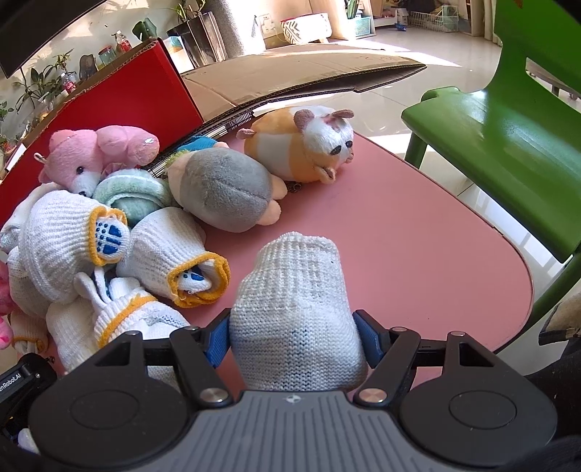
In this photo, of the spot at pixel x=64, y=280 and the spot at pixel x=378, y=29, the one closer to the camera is the spot at pixel x=64, y=280.
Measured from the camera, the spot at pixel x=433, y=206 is 0.192 meters away.
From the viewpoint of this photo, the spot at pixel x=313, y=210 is 0.219 meters away.
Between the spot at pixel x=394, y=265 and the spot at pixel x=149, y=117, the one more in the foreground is the spot at pixel x=394, y=265.
